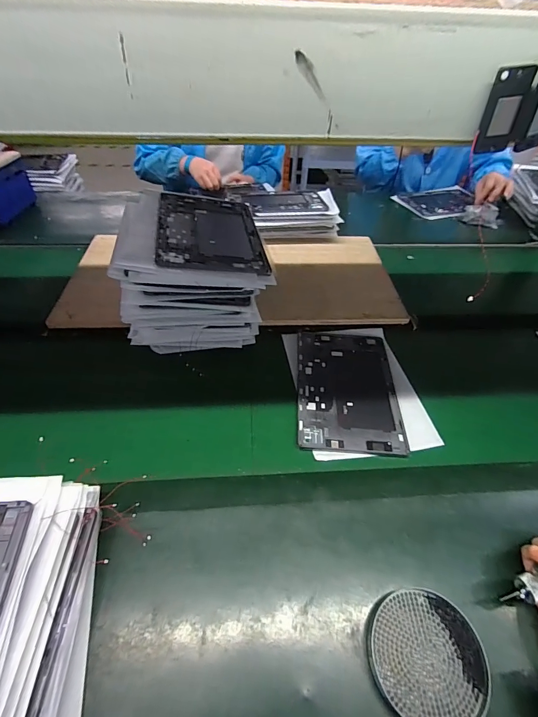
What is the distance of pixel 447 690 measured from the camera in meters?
0.340

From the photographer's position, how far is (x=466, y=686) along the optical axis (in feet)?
1.118

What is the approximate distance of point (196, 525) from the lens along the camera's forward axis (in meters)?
0.431

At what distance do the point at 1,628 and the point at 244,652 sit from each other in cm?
22.5

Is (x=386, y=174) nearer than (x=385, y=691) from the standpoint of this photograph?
No

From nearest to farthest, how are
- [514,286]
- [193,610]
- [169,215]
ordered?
[193,610], [169,215], [514,286]

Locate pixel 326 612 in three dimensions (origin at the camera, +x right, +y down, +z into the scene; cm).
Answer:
(6.3, 28.1, 38.1)

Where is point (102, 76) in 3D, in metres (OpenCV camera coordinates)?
(-0.221, -0.375, 0.459)

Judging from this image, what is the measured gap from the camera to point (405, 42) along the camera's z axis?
158 mm

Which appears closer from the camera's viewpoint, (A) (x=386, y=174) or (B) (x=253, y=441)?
(B) (x=253, y=441)

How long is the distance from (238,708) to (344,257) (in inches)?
31.41

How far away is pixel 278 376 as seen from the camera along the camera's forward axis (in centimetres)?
60.9

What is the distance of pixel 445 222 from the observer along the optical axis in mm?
1084

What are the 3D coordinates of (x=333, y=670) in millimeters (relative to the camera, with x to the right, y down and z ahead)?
(66, 318, 352)

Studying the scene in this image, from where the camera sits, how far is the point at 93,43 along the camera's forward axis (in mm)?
426

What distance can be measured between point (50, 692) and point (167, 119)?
27.23 inches

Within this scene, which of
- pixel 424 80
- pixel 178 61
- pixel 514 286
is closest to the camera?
pixel 424 80

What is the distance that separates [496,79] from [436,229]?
3.588 feet

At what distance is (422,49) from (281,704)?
512 millimetres

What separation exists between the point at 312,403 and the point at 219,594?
0.293 m

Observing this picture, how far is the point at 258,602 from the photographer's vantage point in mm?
386

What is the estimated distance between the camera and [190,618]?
373 mm
